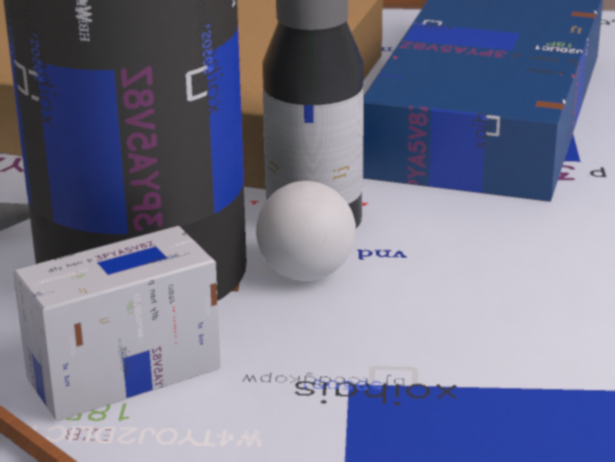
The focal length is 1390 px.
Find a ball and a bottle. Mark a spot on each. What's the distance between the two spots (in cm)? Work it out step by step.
Ball: pixel (306, 231), depth ≈ 55.0 cm
Bottle: pixel (314, 100), depth ≈ 57.4 cm
Difference in the image plane ≈ 5.4 cm
Depth difference = 57.4 - 55.0 = 2.4 cm
Distance = √(difference in the image plane² + depth difference²) = √(5.4² + 2.4²) = 5.9 cm
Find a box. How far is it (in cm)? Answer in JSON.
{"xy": [482, 96], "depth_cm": 64.1}
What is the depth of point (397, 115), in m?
0.636
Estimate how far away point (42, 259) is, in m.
0.557
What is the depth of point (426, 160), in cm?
64.2
